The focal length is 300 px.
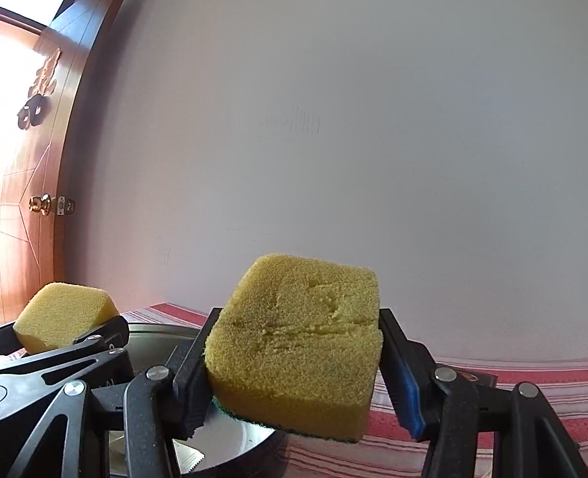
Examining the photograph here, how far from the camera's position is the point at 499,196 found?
16.13 inches

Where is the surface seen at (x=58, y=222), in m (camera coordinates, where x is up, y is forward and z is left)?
(0.046, 0.664, 0.674)

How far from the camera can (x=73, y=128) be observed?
2.195 ft

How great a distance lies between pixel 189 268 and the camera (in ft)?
2.031

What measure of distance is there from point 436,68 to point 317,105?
0.238m

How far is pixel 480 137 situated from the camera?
0.417 m

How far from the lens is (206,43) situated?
2.025ft

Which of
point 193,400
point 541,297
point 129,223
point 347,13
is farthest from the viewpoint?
point 129,223

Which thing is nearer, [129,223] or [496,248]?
[496,248]

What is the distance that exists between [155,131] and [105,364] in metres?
0.716

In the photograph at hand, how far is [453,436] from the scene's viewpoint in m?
0.049

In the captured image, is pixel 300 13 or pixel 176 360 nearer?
pixel 176 360

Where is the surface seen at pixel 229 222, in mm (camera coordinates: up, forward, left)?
(32, 583, 128)

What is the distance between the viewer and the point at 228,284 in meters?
0.584

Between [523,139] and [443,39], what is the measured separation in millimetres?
239

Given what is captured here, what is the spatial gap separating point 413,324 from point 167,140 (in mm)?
659

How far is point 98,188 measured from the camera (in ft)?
2.448

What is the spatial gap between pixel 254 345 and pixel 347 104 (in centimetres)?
50.7

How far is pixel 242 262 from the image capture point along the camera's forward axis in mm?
572

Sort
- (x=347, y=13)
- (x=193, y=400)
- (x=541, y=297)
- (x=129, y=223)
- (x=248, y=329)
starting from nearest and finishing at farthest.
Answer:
(x=193, y=400), (x=248, y=329), (x=541, y=297), (x=347, y=13), (x=129, y=223)

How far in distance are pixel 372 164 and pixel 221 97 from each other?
36.1cm

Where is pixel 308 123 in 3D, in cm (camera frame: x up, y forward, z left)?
(21.2, 52.6, -2.6)

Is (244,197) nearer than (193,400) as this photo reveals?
No
